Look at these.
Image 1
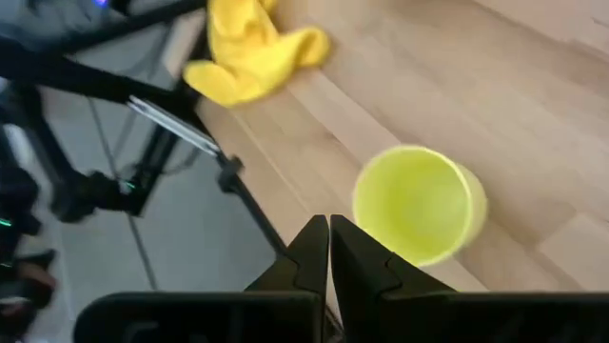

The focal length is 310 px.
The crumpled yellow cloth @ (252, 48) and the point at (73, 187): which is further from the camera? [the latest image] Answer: point at (73, 187)
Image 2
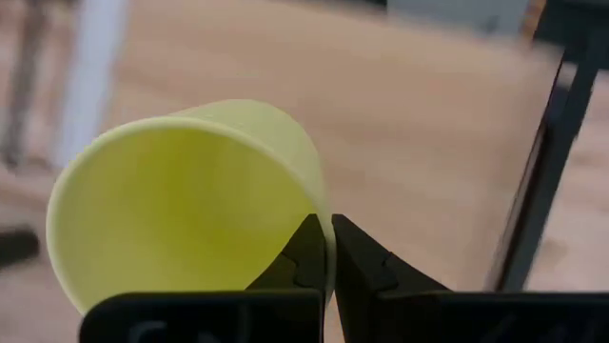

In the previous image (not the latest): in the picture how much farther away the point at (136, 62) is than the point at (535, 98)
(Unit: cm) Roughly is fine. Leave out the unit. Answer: 27
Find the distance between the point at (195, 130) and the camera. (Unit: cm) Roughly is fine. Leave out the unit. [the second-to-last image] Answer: 51
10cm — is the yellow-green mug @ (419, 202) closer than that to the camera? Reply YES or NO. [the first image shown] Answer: NO
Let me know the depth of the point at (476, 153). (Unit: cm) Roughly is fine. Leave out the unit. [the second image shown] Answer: 31
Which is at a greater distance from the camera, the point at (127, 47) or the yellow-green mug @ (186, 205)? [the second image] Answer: point at (127, 47)
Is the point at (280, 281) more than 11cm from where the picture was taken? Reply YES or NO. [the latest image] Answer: NO
